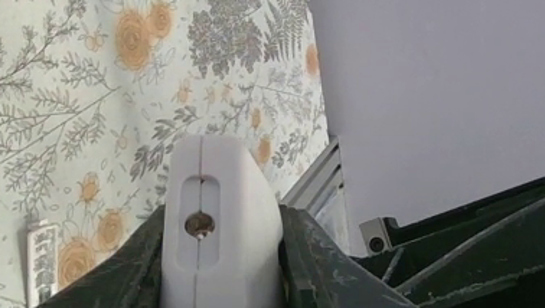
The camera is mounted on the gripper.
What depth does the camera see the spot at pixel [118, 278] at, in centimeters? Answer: About 9.7 cm.
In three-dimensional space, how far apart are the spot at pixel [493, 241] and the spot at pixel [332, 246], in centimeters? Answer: About 9.2 cm.
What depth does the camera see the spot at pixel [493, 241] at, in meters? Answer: About 0.189 m.
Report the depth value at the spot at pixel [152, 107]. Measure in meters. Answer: About 0.485 m.
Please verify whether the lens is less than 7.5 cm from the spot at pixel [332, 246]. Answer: No.
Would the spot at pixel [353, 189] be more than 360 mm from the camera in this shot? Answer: Yes.
